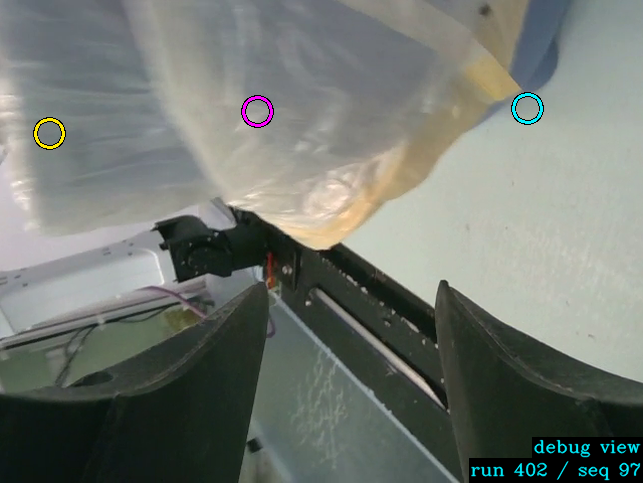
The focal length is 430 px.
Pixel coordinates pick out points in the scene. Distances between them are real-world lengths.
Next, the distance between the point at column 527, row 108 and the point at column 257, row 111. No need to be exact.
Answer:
Around 9 in
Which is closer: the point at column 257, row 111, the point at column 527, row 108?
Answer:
The point at column 257, row 111
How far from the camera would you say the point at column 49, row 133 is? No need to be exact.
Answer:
Around 5 in
